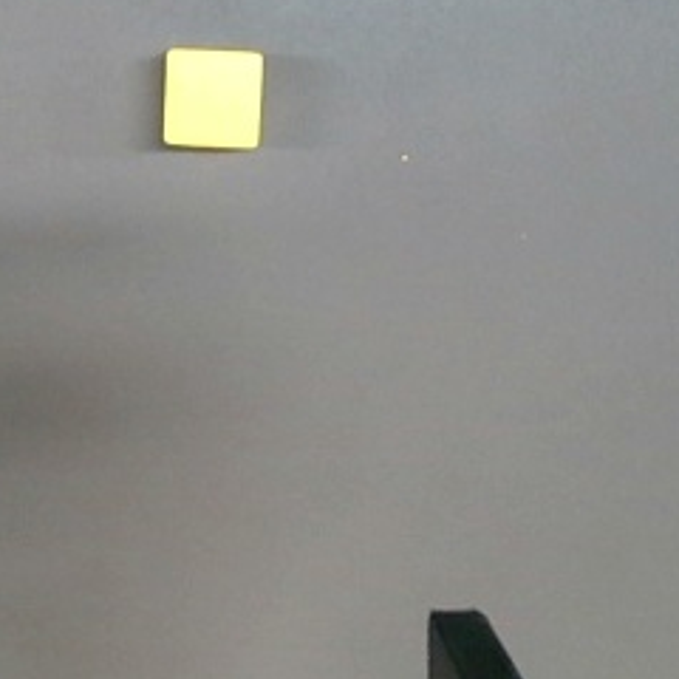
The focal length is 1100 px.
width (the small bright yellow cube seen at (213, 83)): 5 centimetres
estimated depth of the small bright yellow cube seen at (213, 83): 56 centimetres
